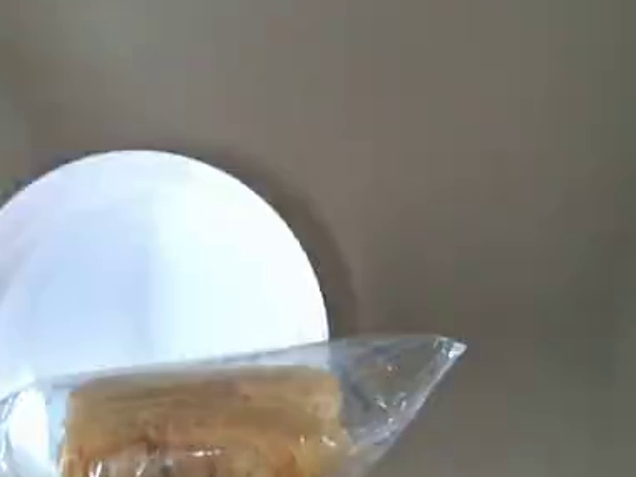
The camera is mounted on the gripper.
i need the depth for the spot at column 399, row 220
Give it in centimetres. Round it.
31
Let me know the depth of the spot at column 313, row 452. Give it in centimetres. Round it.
13
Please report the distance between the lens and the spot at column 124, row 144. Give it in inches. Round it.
13
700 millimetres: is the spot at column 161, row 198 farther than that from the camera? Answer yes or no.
No
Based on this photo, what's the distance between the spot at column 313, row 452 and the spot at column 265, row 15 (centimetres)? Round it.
25
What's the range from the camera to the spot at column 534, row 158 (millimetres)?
317
